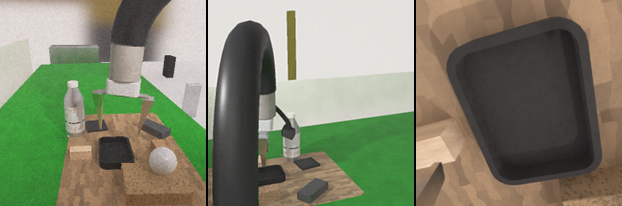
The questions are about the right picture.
- Estimate how far the box at [618, 200] lies from the tray at [530, 101] in the physical scene. Use m. Roughly is fine. Answer in JSON.
- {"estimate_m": 0.10}
- Estimate how far the surface at [598, 134] lies from the block at [423, 146] in the physical scene. Use m. Roughly is fine. Answer in JSON.
- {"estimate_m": 0.13}
- Estimate how far the surface at [451, 119] lies from the surface at [466, 170] in the physical scene. Use m. Roughly is fine. Answer in JSON.
- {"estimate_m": 0.06}
- Estimate how far the surface at [551, 7] lies from the surface at [591, 140] in the physical scene. Use m. Roughly is fine. Answer in JSON.
- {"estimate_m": 0.10}
